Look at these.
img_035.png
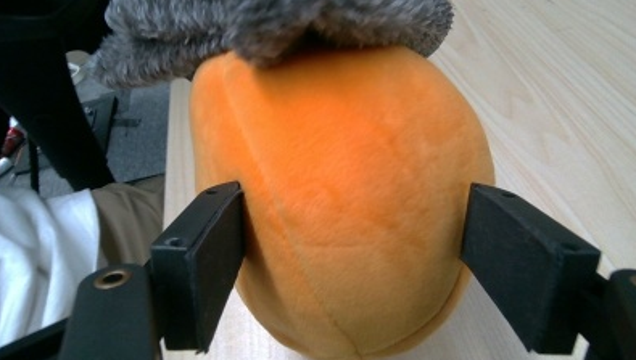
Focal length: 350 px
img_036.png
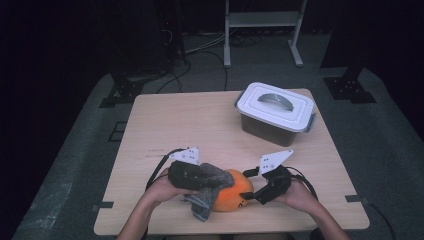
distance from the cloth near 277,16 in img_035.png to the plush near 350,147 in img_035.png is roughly 4 cm
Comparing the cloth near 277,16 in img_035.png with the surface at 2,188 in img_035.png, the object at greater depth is the surface at 2,188 in img_035.png.
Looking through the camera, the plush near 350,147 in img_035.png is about 9 cm away.
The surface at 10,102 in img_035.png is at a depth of 37 cm.
